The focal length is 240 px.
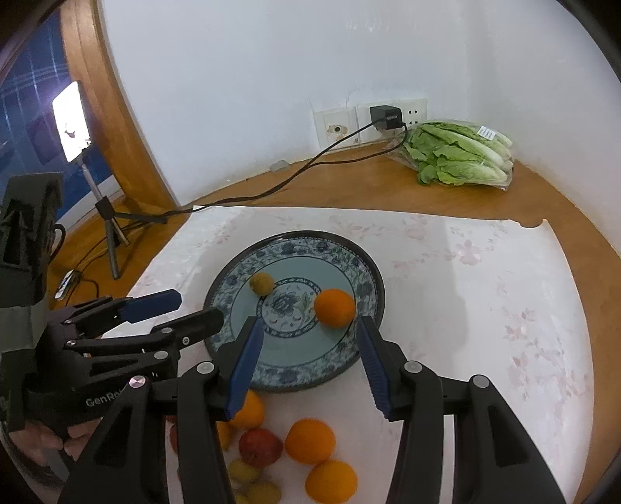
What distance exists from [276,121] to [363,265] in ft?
1.139

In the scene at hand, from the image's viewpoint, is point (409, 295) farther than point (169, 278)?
No

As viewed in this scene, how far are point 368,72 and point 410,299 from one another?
44.4 centimetres

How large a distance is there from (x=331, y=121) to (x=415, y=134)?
170 millimetres

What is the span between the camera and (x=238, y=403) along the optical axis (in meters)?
0.070

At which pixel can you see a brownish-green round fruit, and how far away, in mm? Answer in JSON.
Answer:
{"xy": [261, 282], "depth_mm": 227}

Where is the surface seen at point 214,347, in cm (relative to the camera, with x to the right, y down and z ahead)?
(-8.6, 7.9, 19.4)

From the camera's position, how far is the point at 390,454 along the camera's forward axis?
12.2 centimetres

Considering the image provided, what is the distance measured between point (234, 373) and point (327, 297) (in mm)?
124

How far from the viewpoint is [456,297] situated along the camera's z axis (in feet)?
0.636

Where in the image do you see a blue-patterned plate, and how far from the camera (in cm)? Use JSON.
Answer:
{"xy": [372, 279], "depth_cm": 21.2}

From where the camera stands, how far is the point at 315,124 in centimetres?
42.1

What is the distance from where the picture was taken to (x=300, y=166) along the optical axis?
0.449 m

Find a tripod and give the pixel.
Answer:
(104,208)

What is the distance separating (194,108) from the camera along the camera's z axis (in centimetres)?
33.9

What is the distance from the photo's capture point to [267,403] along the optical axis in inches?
6.61

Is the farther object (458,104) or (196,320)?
(458,104)

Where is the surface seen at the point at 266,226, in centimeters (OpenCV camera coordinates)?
(-6.1, -4.8, 33.0)

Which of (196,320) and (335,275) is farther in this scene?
(335,275)

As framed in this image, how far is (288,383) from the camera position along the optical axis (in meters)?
0.165
